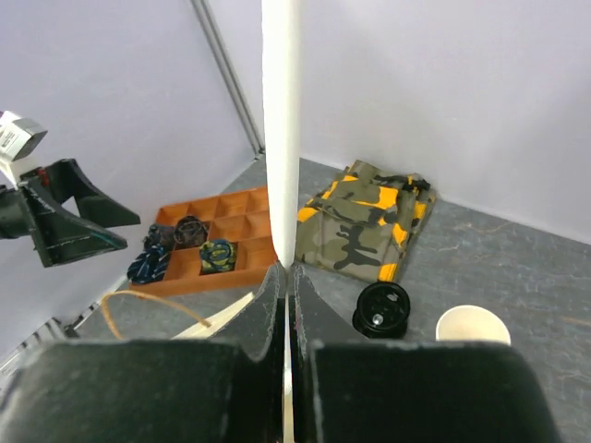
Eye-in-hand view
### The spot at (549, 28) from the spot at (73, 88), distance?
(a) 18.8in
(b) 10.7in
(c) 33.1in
c

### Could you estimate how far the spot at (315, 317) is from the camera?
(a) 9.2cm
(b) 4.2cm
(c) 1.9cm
a

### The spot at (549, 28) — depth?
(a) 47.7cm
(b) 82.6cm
a

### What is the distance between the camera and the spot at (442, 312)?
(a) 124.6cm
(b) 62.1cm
b

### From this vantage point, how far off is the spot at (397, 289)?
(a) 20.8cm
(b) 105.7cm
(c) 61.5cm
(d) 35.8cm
c

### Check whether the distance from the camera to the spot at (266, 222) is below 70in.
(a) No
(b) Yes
b

